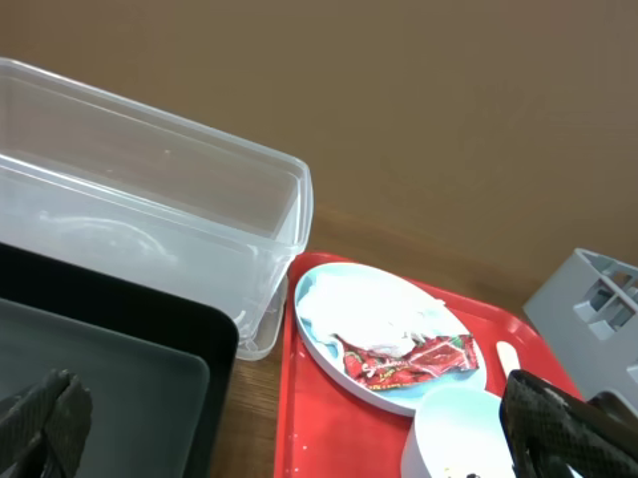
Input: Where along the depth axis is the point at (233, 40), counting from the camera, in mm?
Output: Its depth is about 523 millimeters.
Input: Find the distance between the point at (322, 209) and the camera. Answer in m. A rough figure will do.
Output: It's roughly 0.62 meters from the lens.
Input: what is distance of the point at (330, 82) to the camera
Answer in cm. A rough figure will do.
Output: It's about 55 centimeters away.
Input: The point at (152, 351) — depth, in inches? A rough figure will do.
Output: The camera is 12 inches from the point at (152, 351).
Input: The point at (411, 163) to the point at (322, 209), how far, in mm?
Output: It's about 139 millimeters.
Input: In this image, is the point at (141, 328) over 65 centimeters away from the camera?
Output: No.
